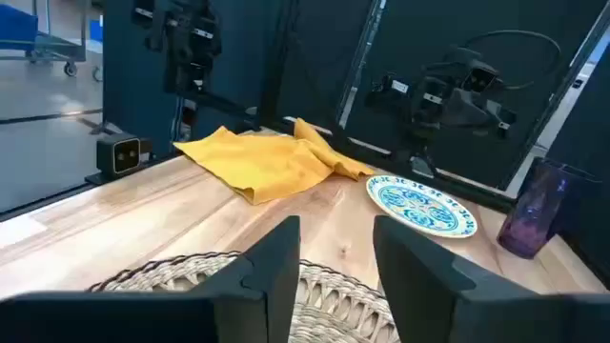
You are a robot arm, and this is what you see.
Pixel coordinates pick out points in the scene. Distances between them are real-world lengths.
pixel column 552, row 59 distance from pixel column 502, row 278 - 63 inches
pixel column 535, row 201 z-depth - 19 inches
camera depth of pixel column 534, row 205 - 19 inches
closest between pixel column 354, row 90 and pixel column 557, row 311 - Pixel column 557, row 311
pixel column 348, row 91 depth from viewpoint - 59 inches
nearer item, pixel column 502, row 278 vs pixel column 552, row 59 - Pixel column 502, row 278
